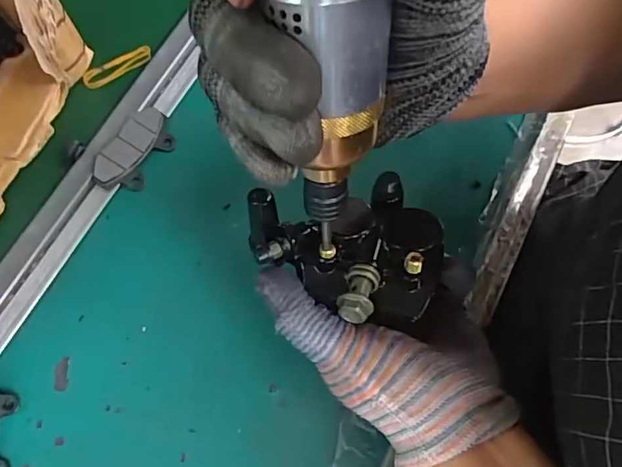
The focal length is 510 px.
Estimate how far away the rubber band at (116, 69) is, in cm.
42.5
